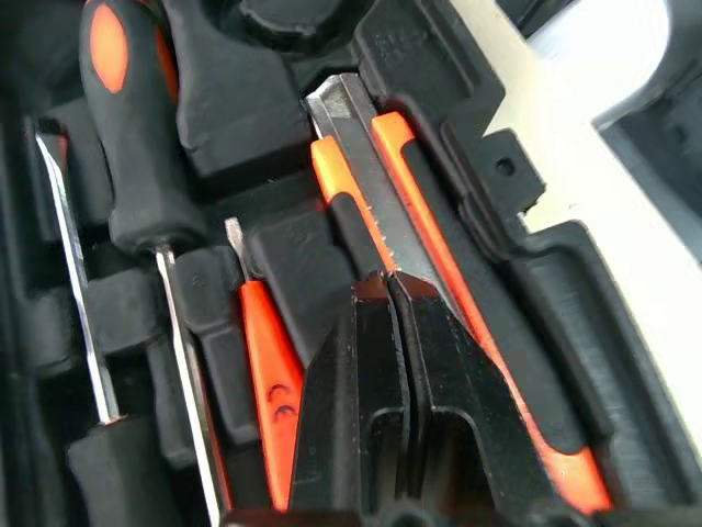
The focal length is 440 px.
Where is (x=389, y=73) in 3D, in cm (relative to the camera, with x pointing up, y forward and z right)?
(5.4, 12.0, 1.1)

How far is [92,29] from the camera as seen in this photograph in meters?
0.13

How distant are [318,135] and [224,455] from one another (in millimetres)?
87

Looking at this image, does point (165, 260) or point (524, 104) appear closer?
point (165, 260)

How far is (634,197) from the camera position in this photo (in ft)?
0.43

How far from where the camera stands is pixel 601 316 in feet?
0.32

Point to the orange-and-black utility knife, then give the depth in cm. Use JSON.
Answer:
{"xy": [407, 209], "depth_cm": 11.4}

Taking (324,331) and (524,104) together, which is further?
(524,104)

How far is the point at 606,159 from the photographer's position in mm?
135

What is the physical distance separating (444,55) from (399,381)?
3.78 inches

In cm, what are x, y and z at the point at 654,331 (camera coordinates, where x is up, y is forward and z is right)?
(-1.8, 12.0, 8.5)

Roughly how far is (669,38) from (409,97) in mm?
232

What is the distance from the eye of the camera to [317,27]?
0.13m

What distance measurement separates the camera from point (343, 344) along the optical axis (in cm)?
7.7

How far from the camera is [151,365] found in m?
0.10

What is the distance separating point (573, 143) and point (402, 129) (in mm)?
60

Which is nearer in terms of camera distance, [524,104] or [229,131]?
[229,131]

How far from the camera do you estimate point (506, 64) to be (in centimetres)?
14.7
